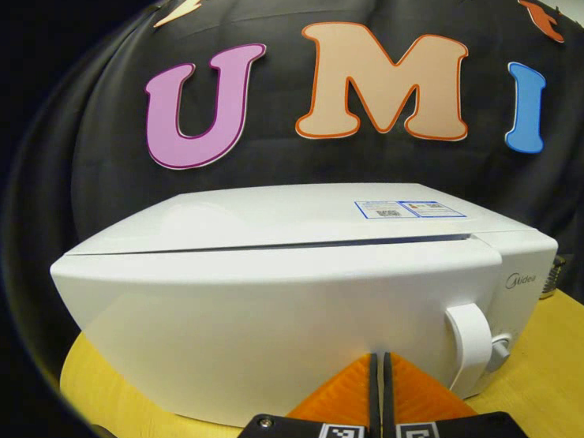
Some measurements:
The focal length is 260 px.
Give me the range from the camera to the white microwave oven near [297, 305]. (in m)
0.115

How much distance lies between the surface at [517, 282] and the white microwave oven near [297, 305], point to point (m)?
0.141

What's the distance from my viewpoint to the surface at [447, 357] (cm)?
11.9

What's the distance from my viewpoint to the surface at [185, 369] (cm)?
14.1

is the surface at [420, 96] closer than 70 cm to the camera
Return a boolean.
true

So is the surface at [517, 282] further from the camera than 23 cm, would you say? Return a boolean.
false

